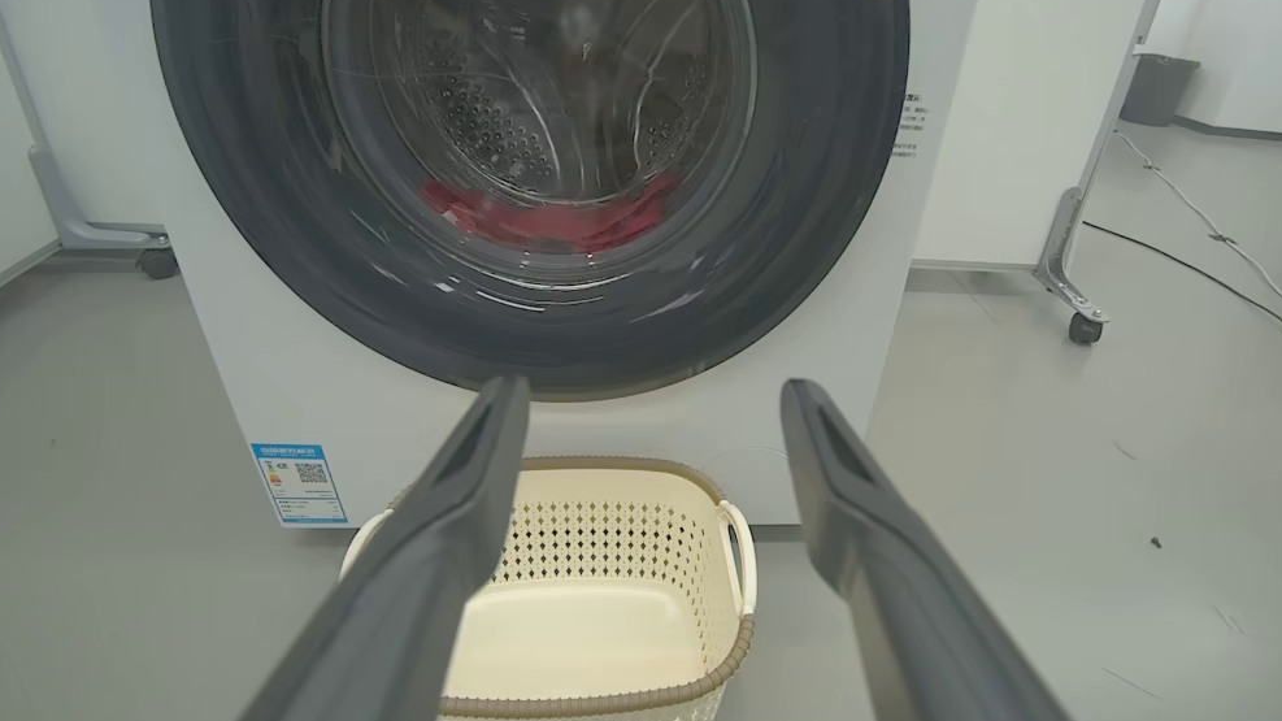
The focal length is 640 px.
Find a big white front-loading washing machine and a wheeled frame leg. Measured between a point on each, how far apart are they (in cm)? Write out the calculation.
Big white front-loading washing machine: at (535, 72), depth ≈ 44.7 cm
Wheeled frame leg: at (1089, 318), depth ≈ 97.0 cm
Gap in the image plane ≈ 76.2 cm
Depth gap = 97.0 − 44.7 = 52.3 cm
Total distance = √(gap in the image plane² + depth gap²) = √(76.2² + 52.3²) = 92.4 cm
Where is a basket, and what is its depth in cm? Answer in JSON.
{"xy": [604, 637], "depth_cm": 51.9}
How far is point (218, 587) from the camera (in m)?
0.538
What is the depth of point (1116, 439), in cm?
79.1
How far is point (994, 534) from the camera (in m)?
0.651
